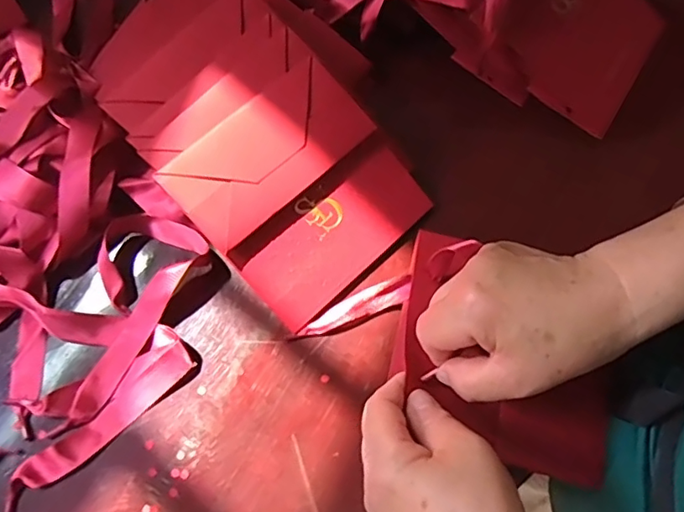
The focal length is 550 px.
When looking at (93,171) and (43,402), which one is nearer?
(43,402)

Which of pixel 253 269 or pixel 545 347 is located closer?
pixel 545 347

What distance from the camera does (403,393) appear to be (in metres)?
0.305

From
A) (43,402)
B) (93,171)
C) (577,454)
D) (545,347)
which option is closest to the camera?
(545,347)

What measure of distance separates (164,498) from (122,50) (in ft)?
1.129

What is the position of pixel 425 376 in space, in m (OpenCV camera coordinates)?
(0.049, 0.071, 0.325)

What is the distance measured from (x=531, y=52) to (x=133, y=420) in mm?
390

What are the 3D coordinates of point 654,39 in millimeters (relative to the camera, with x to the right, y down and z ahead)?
(260, -181, 457)

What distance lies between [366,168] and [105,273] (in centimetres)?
19.8

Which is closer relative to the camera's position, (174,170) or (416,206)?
(174,170)

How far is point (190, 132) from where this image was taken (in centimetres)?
37.2

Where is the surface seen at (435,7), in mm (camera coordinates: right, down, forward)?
(73, -193, 425)

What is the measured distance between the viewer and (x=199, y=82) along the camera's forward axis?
0.389 m

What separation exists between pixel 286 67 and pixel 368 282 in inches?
6.40

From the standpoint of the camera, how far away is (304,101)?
15.01 inches

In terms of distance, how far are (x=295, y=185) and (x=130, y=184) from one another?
0.426ft

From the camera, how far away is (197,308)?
0.390 meters

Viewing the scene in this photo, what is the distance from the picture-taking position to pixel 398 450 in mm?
268

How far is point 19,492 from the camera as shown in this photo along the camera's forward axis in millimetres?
341

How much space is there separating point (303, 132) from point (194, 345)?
0.538 feet

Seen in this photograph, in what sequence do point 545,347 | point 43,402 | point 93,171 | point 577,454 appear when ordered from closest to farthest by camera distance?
point 545,347 → point 577,454 → point 43,402 → point 93,171

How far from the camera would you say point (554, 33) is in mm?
432

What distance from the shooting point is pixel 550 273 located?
0.283 m
